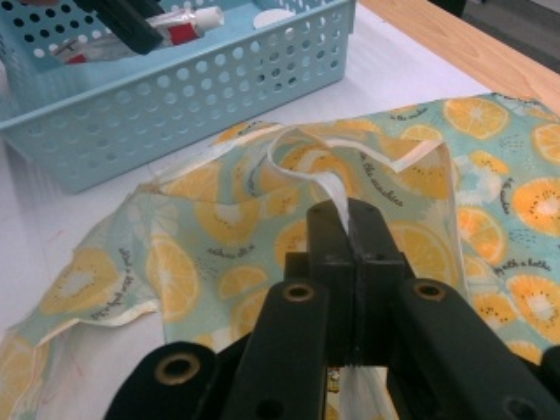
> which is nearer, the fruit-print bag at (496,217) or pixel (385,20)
fruit-print bag at (496,217)
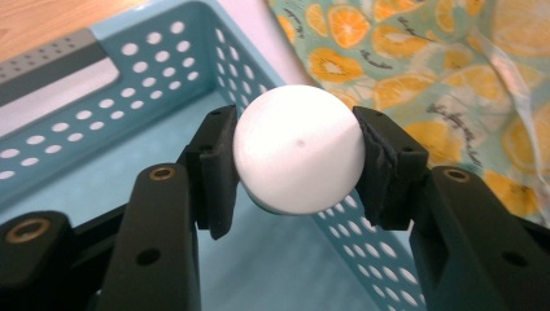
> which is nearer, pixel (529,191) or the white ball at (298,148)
white ball at (298,148)
